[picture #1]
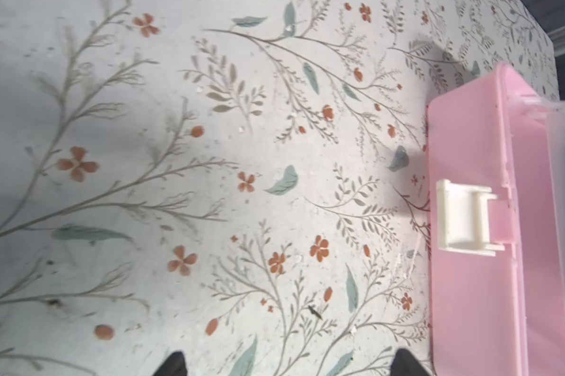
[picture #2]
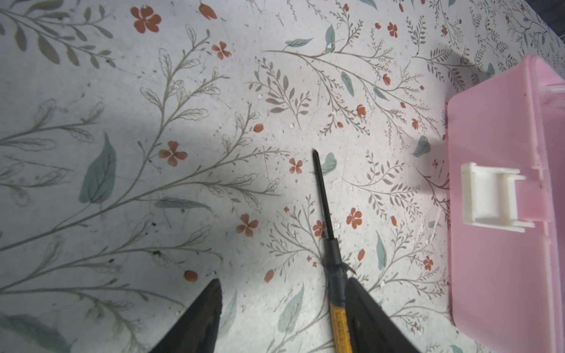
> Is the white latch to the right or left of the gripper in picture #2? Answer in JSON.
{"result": "right"}
